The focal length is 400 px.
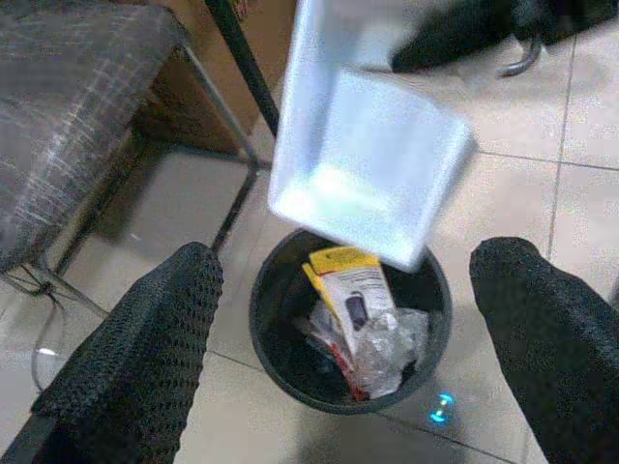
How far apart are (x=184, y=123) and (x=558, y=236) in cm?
85.4

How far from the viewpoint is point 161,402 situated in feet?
0.225

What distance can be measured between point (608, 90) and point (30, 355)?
4.662 feet

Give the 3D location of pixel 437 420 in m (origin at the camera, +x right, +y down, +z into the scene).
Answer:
(0.221, 0.321, 0.667)

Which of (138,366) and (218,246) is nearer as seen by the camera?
(138,366)

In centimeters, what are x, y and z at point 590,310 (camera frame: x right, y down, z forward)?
(4.7, 1.3, 6.5)

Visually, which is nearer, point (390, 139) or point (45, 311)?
point (390, 139)

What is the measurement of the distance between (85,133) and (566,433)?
1.962 ft

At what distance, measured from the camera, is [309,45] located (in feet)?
0.735

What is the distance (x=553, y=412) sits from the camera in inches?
2.70

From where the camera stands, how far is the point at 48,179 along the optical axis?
0.499m

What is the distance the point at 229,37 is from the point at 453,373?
2.220ft

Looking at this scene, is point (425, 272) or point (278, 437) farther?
point (278, 437)

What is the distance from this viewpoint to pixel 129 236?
0.968 m

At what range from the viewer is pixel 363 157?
0.280 metres

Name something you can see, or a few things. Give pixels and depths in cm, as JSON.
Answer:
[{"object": "bin already held crumpled wrappers", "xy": [364, 333], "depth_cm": 60.6}]

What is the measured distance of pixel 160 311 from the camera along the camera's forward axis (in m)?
0.069

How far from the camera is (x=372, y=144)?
0.272 m
